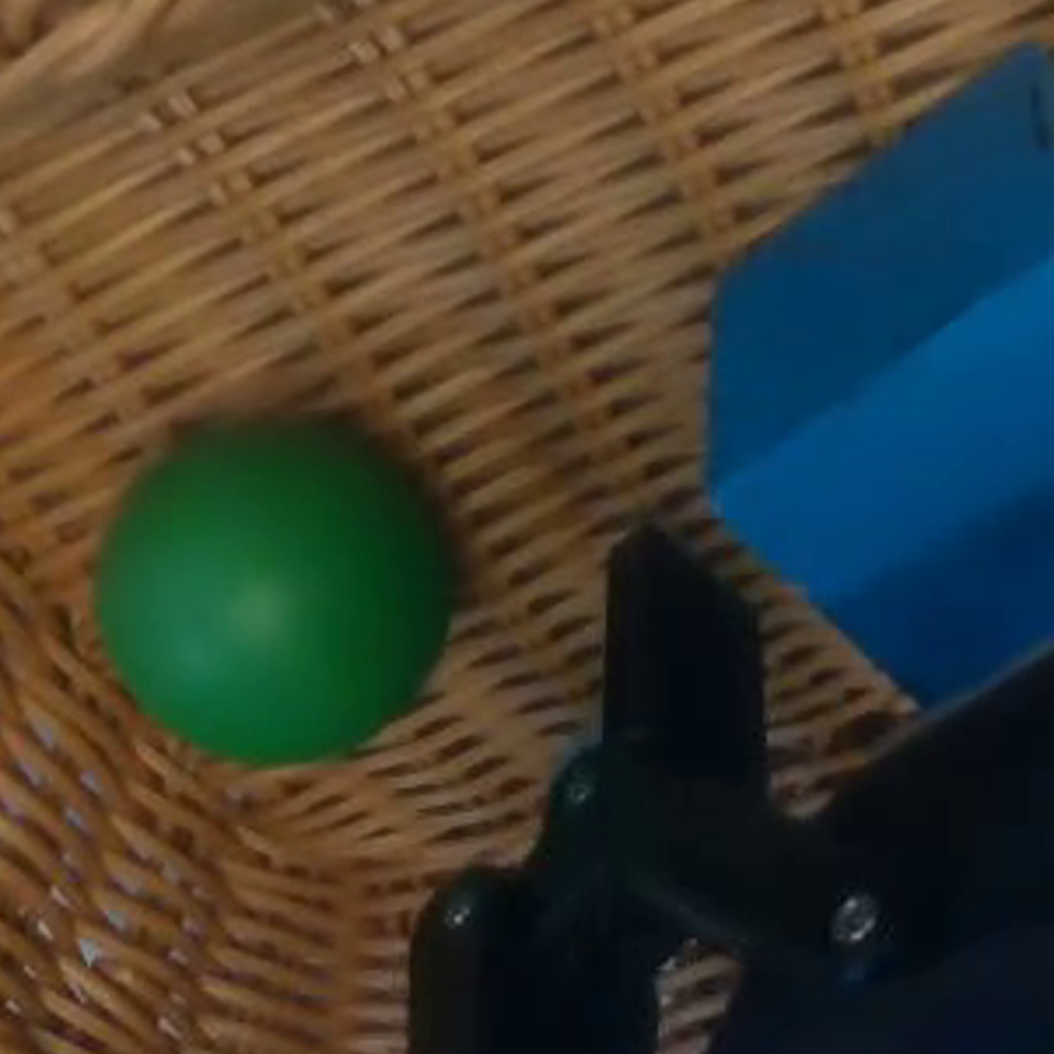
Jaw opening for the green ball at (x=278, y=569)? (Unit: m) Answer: 0.04m
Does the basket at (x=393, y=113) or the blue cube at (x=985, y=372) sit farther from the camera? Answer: the basket
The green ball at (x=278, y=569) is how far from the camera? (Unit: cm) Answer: 25cm
